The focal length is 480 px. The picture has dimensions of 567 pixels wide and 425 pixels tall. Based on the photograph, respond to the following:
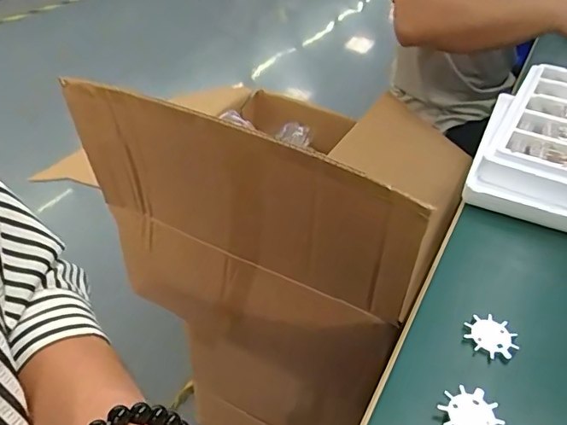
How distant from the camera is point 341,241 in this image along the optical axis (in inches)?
20.62

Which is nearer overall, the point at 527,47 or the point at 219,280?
the point at 219,280

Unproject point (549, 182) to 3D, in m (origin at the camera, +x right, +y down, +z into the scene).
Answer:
(0.269, -0.031, 0.477)

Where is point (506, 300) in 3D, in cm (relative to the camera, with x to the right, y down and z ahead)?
(20.3, 8.1, 43.2)

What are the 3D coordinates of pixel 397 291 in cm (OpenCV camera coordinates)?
(12.6, 8.7, 52.7)

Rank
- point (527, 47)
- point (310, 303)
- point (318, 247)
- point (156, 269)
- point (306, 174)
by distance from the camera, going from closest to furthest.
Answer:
1. point (306, 174)
2. point (318, 247)
3. point (310, 303)
4. point (156, 269)
5. point (527, 47)

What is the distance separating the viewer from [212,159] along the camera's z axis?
554 millimetres

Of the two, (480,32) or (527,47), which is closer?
(480,32)

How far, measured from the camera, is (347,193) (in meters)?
0.468

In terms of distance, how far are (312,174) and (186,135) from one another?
162 mm

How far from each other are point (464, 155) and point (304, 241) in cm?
40.3

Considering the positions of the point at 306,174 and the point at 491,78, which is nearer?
the point at 306,174

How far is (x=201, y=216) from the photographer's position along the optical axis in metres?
0.630

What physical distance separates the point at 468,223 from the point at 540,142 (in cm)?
12.1

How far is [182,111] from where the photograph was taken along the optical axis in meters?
0.519

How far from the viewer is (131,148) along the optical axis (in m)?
0.609

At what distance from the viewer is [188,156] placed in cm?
57.4

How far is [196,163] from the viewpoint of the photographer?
57.4 cm

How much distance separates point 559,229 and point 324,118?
1.798 feet

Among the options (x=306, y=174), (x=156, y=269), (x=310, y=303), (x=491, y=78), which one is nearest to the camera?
(x=306, y=174)

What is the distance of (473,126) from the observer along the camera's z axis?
3.288 feet

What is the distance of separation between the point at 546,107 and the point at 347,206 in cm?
29.6

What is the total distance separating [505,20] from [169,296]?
0.673 metres
